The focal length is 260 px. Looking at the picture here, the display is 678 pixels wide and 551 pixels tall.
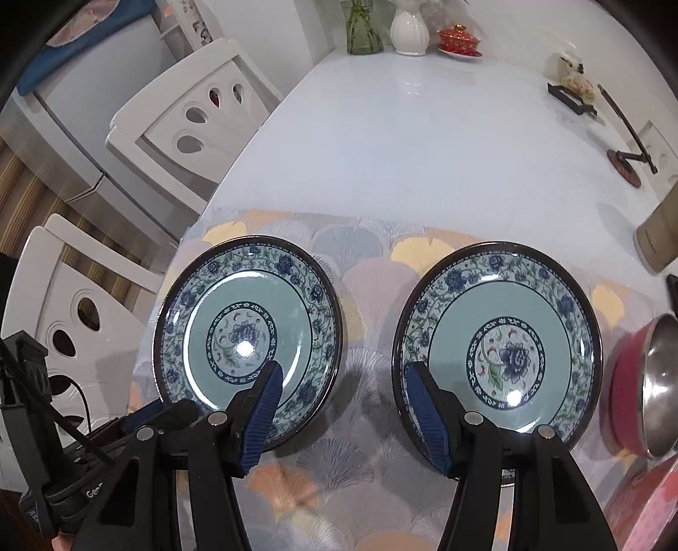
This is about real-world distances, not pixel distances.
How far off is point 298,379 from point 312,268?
8.0cm

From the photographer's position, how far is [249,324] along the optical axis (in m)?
0.20

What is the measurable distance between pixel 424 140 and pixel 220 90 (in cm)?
38.2

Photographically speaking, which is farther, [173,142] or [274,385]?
[173,142]

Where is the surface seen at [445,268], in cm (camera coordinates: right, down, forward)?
(7.3, -2.1, 17.2)

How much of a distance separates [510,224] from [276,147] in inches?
11.43

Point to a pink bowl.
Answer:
(648, 508)

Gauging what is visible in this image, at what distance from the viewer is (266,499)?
0.14m

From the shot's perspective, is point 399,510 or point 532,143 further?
point 532,143

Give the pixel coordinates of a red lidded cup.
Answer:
(459,40)

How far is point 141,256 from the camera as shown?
1150 millimetres

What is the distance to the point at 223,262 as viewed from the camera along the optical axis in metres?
0.22

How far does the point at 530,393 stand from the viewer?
0.460 feet

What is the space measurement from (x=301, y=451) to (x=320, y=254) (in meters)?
0.15

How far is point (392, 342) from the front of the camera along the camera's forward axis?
0.17 m

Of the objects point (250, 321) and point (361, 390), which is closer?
point (361, 390)

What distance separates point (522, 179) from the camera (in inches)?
8.53

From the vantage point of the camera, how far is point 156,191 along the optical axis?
284mm

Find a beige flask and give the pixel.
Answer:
(659, 233)

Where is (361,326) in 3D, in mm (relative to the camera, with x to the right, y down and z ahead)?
(14, 20, 181)
